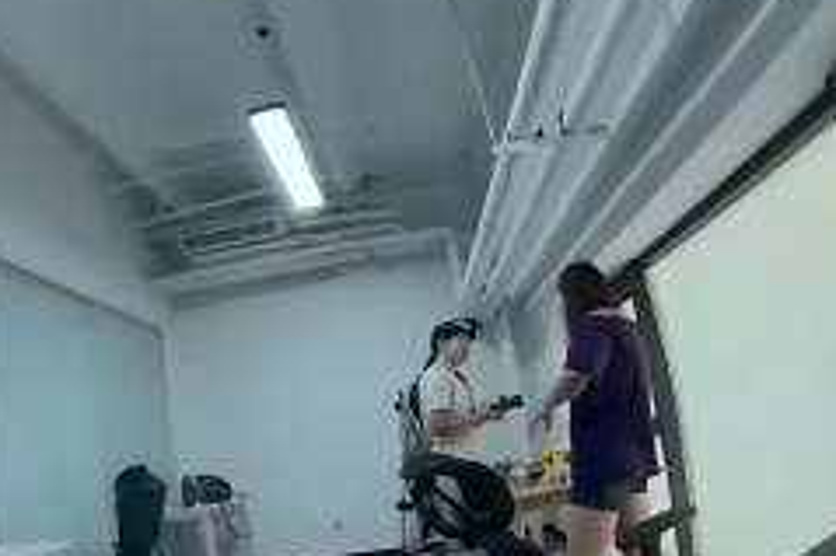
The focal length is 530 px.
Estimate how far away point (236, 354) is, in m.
4.843
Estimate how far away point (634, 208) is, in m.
2.047
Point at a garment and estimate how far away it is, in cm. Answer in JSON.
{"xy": [610, 424], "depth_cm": 183.6}
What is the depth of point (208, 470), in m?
4.651
